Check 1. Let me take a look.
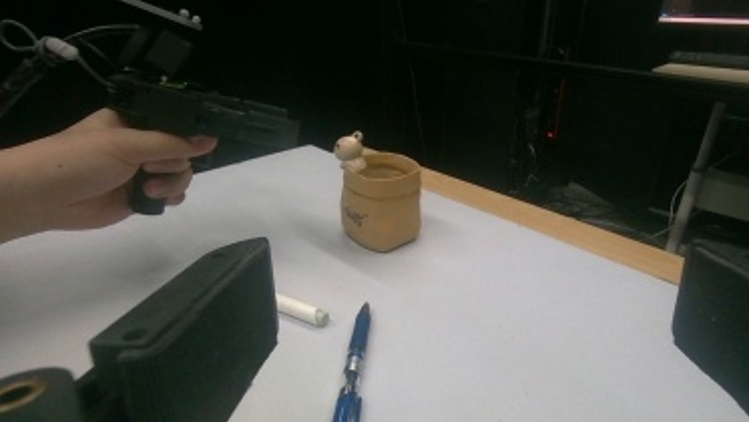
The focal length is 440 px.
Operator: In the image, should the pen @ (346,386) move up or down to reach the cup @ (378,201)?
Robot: Up.
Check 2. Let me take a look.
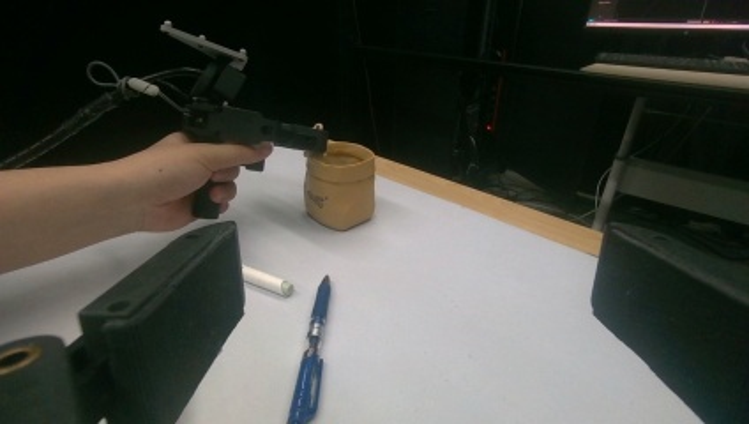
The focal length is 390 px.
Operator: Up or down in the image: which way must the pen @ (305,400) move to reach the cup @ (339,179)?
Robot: Up.
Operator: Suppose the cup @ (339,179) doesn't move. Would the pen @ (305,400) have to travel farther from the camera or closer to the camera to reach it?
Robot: Farther.
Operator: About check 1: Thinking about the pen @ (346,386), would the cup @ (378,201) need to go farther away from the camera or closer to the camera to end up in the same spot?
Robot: Closer.
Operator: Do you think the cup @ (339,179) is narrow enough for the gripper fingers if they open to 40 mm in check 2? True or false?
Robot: False.
